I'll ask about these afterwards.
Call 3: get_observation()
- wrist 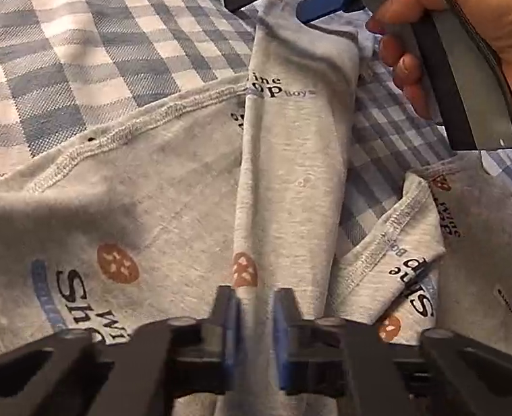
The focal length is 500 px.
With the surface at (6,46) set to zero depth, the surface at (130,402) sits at -0.139 metres.
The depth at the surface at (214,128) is 0.244 metres.
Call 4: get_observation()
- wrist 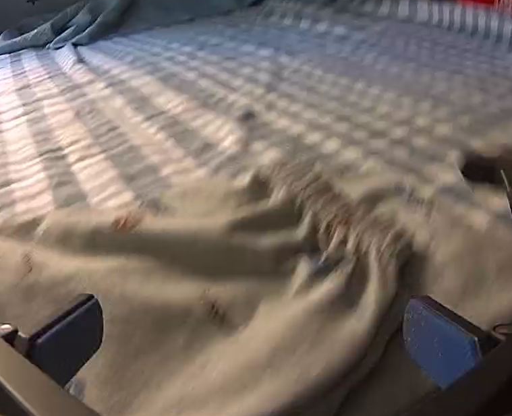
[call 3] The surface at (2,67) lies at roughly 0.202 metres from the camera.
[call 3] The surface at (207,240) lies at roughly 0.208 metres from the camera.
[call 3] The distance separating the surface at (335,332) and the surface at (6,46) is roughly 0.201 metres.
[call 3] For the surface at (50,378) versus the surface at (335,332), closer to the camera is the surface at (50,378).
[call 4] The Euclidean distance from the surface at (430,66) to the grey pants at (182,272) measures 0.463 metres.
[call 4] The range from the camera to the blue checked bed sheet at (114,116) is 0.551 metres.
